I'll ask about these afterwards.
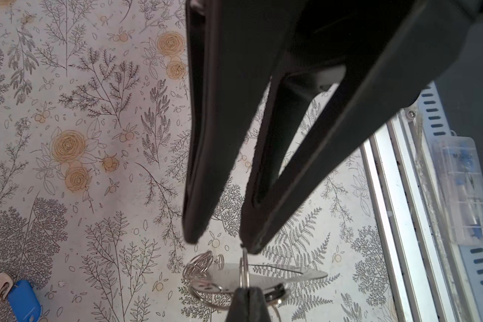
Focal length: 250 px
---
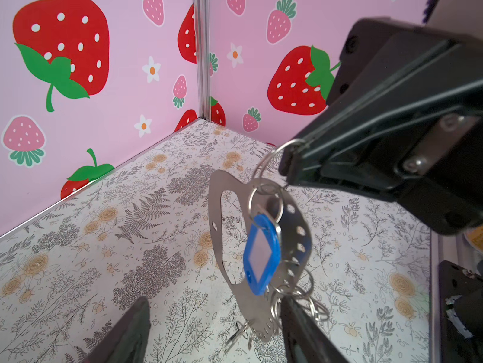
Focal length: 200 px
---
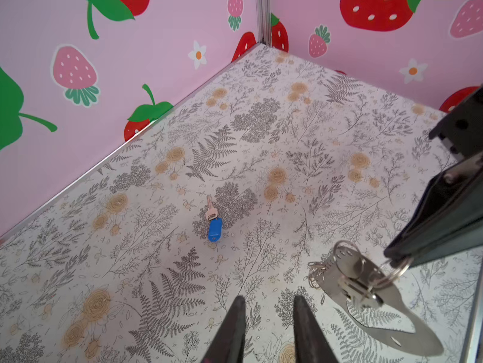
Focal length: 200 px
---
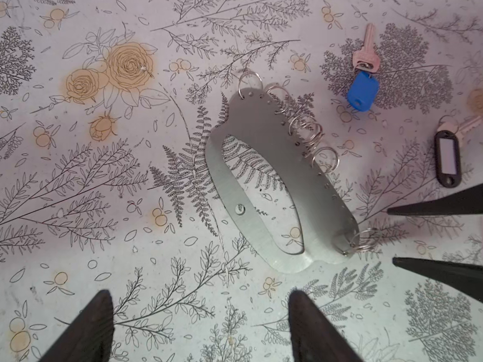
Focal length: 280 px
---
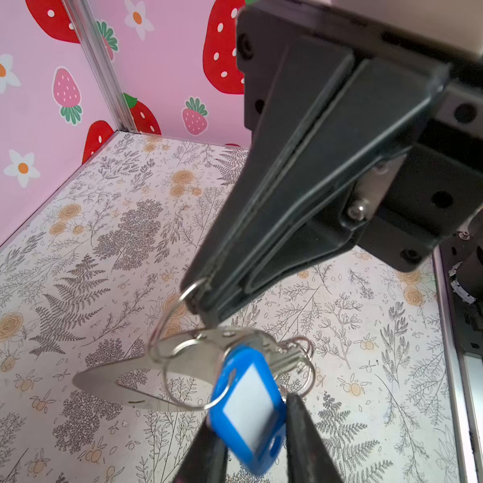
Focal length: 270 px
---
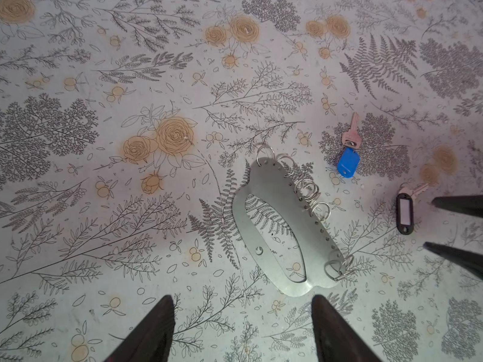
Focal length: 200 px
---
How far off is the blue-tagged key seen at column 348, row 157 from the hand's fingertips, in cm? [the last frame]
22.2 cm
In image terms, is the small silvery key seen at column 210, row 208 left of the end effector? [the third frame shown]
Yep
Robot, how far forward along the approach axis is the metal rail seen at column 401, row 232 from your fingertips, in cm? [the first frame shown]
17.2 cm
